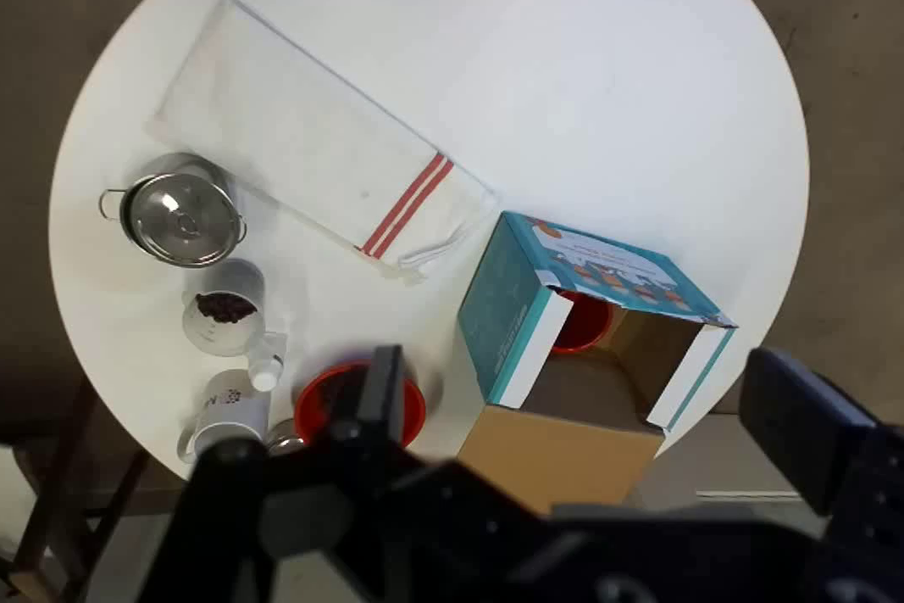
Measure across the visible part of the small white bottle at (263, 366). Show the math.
True span: about 7.4 cm
Opposite edges: (260, 390), (268, 331)
Span in pixels = sqrt((268 - 260)^2 + (390 - 331)^2) = 60 px
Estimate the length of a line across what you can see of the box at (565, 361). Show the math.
True span: about 28.6 cm
Opposite edges: (465, 297), (668, 427)
Span in pixels = sqrt((668 - 465)^2 + (427 - 297)^2) = 241 px
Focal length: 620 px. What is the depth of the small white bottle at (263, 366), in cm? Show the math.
Depth = focal length * true span / span in pixels = 620 * 7.4 / 60 = 76.5 cm
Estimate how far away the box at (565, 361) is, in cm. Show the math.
Depth = focal length * true span / span in pixels = 620 * 28.6 / 241 = 73.6 cm
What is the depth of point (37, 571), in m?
1.149
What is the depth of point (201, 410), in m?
0.819
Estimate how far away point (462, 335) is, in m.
0.812
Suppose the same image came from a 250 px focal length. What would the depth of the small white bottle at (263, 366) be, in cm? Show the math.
Depth = focal length * true span / span in pixels = 250 * 7.4 / 60 = 30.8 cm
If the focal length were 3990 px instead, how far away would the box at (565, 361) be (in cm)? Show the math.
Depth = focal length * true span / span in pixels = 3990 * 28.6 / 241 = 473.5 cm
